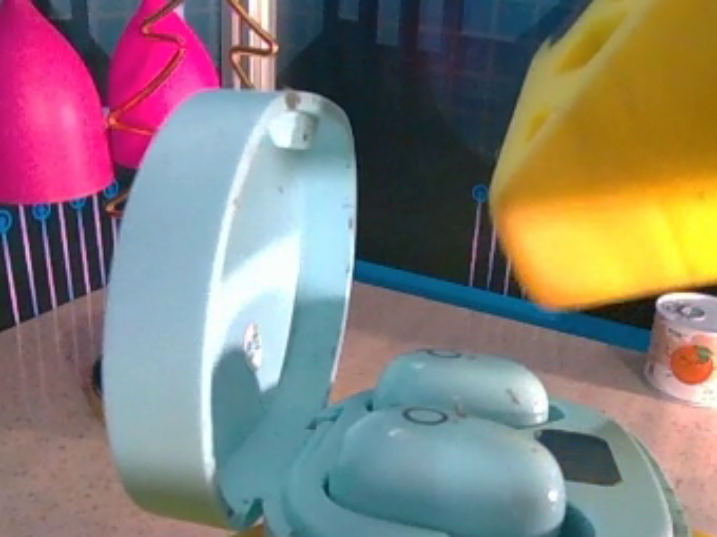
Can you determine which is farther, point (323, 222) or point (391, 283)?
point (391, 283)

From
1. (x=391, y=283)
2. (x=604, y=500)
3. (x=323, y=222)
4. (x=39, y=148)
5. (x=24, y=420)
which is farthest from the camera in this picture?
(x=391, y=283)

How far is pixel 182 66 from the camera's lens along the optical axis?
589 millimetres

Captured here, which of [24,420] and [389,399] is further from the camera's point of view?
[24,420]

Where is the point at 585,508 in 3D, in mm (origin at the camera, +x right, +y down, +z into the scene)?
(20, 21, 70)

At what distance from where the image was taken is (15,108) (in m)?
0.504

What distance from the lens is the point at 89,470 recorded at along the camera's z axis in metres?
0.509

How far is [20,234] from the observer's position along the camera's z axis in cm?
67.3

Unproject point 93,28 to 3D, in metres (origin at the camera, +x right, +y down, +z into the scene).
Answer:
(-0.210, -0.193, 0.693)

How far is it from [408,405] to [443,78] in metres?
0.715

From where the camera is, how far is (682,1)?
0.299 feet

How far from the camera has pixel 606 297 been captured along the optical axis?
0.312ft

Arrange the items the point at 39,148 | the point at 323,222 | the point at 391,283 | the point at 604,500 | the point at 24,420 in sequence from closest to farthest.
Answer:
the point at 604,500, the point at 323,222, the point at 39,148, the point at 24,420, the point at 391,283

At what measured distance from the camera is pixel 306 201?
0.342 ft

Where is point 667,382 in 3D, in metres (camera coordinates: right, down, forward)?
(0.235, 0.087, 0.600)

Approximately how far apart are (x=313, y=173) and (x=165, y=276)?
43 millimetres

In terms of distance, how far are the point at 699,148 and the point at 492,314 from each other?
0.647m

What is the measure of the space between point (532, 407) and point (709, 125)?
0.131 feet

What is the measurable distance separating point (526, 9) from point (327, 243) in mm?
654

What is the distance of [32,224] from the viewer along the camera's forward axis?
680mm

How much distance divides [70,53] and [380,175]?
0.365 metres

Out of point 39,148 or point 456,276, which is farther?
point 456,276

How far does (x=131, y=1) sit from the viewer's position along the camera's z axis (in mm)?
722
